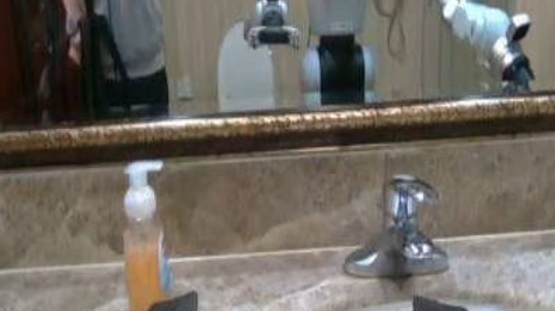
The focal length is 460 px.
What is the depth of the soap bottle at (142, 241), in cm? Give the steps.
Real size ≈ 4.7 cm
Opposite edges: (124, 242), (163, 241)
Size in pixels = √((163 - 124)² + (242 - 241)²) = 39 px
Distance from the camera = focal length × real size / size in pixels = 460 × 4.7 / 39 = 55.4 cm
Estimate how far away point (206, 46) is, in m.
2.520
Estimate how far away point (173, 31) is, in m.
2.445
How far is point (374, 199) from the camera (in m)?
0.730
